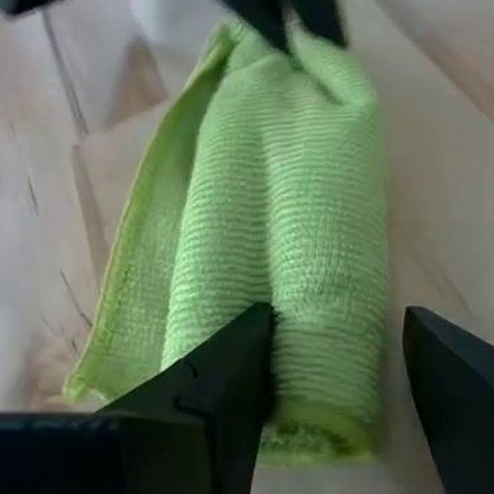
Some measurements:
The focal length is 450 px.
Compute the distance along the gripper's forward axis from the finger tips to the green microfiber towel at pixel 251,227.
1.4 centimeters

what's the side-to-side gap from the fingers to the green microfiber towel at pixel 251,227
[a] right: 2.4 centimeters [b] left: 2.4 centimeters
[b] left: 2.4 centimeters

